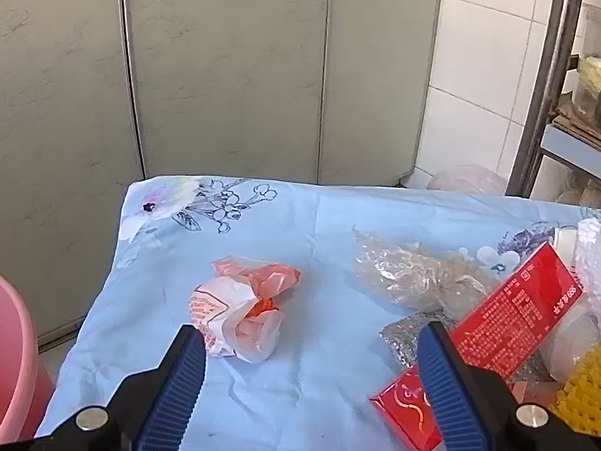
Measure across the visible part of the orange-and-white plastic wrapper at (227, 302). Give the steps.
Physical span ≈ 5.3 cm
Edge pixels: (194, 290), (281, 321)
Span in pixels = √((281 − 194)² + (321 − 290)²) = 92 px
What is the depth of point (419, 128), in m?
1.194
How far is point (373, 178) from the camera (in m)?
1.167
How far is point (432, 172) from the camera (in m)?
1.232
